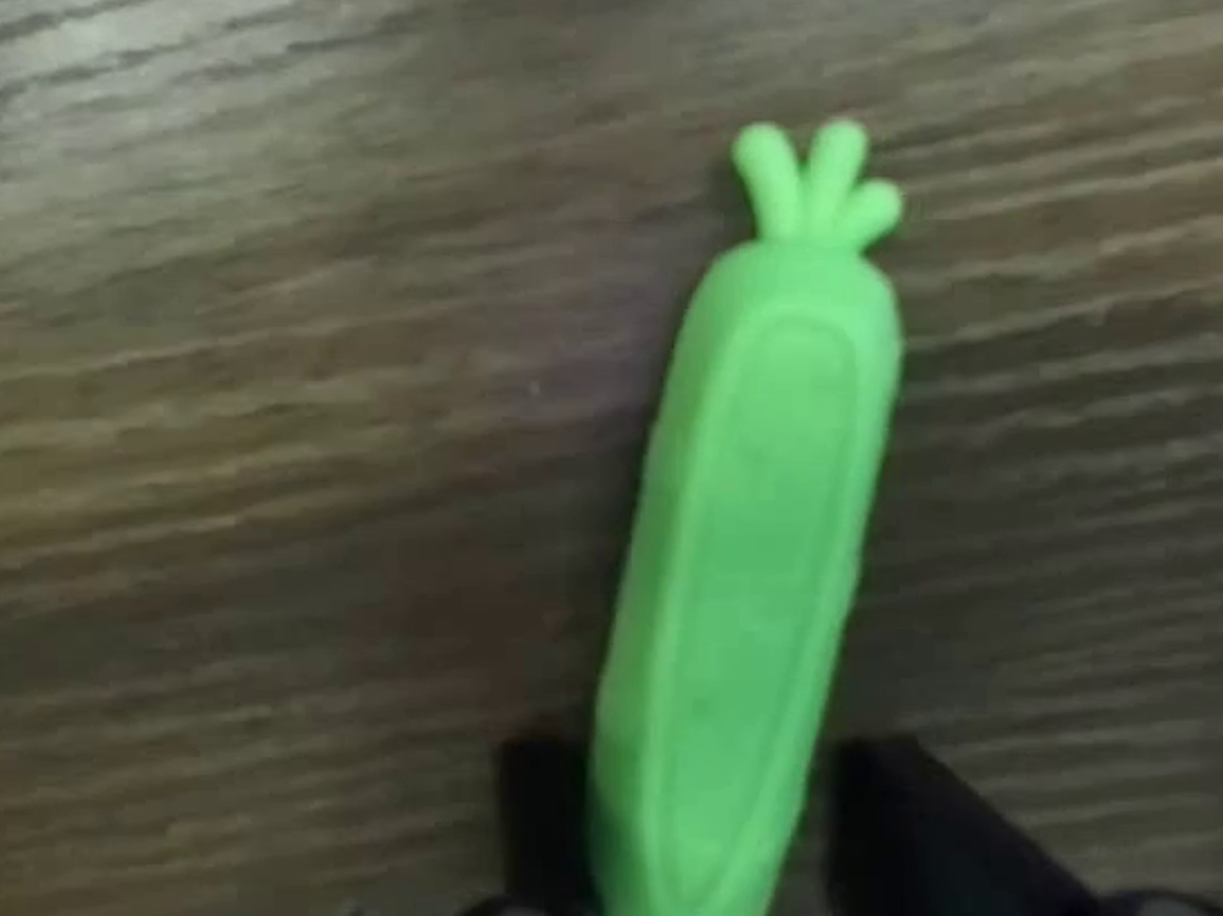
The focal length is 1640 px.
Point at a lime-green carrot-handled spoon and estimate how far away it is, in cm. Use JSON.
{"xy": [785, 354], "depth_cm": 14.8}
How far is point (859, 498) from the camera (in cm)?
15.3
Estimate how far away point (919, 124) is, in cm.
15.3
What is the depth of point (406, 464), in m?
0.165
